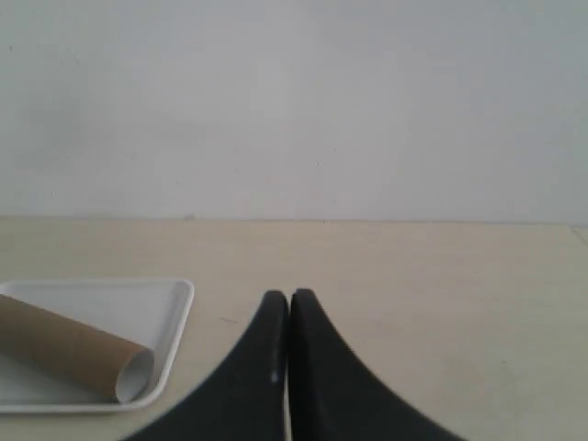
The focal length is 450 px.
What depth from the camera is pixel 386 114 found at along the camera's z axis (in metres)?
0.631

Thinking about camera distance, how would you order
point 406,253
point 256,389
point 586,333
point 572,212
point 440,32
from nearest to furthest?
point 256,389, point 586,333, point 440,32, point 406,253, point 572,212

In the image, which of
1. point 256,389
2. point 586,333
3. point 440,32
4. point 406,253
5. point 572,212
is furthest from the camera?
point 572,212

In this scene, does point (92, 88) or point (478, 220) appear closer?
point (92, 88)

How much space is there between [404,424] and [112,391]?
0.406m

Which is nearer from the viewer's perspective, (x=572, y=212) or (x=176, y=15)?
(x=176, y=15)

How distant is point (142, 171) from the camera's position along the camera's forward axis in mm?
702

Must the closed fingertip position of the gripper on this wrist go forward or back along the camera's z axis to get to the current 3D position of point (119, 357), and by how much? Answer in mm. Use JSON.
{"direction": "forward", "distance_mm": 288}

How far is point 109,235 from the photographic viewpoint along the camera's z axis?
2.306 feet

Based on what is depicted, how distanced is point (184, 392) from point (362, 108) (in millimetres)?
418

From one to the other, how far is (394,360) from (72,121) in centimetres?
55.1

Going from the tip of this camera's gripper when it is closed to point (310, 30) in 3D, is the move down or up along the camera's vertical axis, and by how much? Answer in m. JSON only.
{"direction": "up", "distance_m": 0.252}

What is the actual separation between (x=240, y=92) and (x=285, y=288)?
0.275m

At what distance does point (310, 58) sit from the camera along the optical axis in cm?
60.2

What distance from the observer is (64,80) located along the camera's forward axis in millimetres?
642

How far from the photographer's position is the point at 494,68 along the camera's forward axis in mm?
592

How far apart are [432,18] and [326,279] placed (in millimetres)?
354

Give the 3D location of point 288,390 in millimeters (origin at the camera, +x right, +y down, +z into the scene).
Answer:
(-1, 43, 103)

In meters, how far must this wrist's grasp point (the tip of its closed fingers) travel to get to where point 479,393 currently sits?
0.375

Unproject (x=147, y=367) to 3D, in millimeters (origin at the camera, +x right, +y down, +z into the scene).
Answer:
(-141, 160, 442)

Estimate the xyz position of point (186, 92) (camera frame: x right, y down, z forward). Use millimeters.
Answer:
(-150, -154, 637)

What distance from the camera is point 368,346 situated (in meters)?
0.476

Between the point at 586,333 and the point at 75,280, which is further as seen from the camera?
the point at 75,280

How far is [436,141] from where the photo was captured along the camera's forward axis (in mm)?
645

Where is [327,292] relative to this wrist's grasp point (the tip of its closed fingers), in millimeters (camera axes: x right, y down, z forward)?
(43, 80, 439)

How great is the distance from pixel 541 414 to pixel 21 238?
0.717 meters

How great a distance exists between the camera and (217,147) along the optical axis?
2.210 ft
